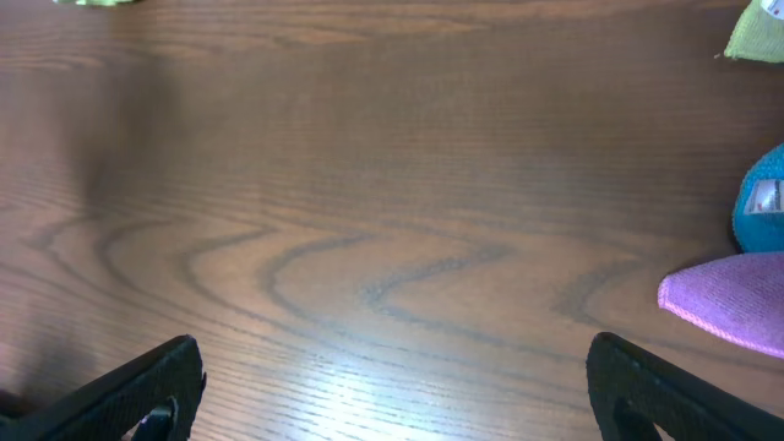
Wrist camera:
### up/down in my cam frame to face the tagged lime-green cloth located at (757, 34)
Up

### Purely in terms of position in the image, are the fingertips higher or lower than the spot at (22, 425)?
Higher

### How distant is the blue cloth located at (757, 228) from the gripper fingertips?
Roughly 25.5 cm

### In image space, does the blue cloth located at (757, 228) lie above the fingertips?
Yes

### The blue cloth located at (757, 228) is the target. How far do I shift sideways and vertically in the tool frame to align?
Right 21.4 cm / down 2.9 cm

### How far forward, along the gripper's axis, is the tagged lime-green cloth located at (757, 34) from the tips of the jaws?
Roughly 19.6 cm

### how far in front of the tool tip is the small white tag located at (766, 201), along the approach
Roughly 14.2 cm

